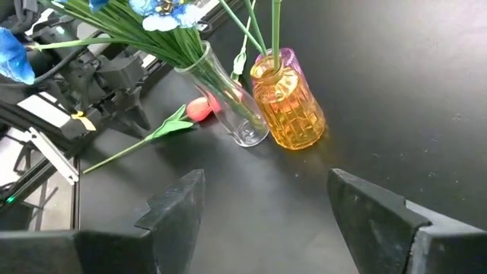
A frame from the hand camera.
- L/R of the amber vase near x=290, y=107 w.r.t. gripper: Right
- distance from camera to the amber vase near x=290, y=107: 25 centimeters
